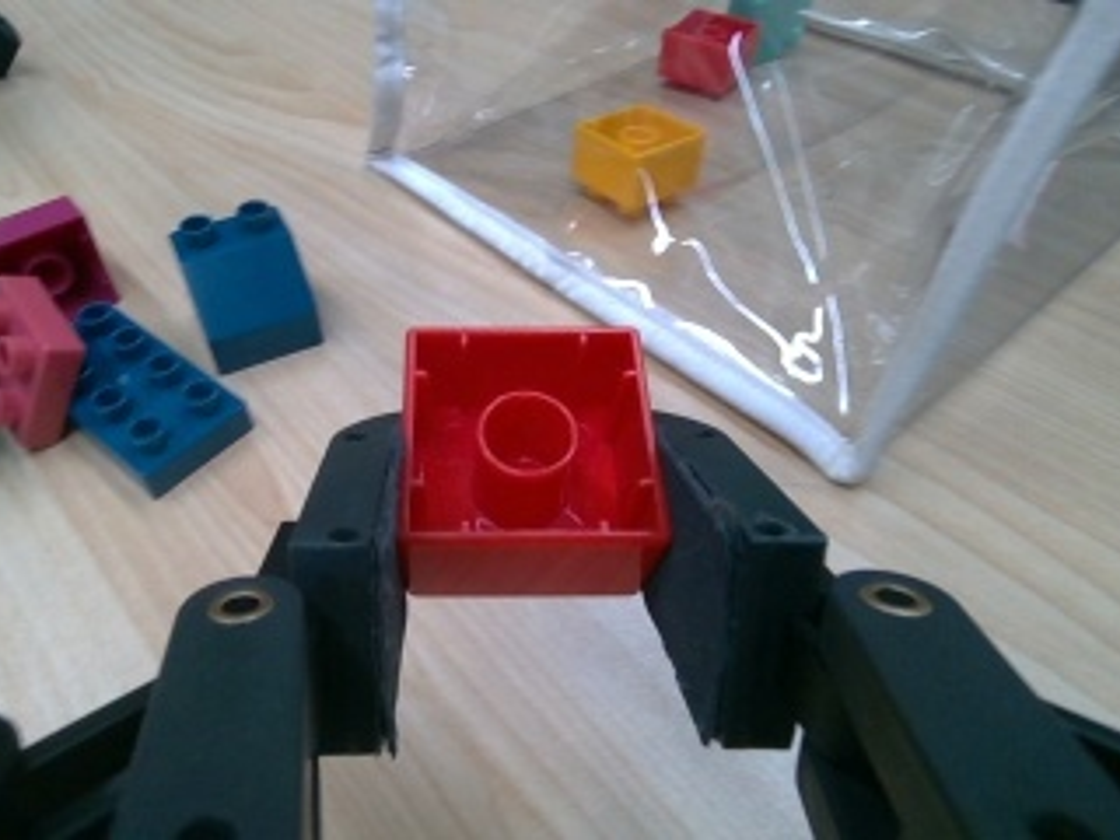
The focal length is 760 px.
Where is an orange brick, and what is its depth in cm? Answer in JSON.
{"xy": [635, 152], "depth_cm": 24.9}
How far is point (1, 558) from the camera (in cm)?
17.6
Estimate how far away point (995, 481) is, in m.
0.187
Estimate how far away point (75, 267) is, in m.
0.228
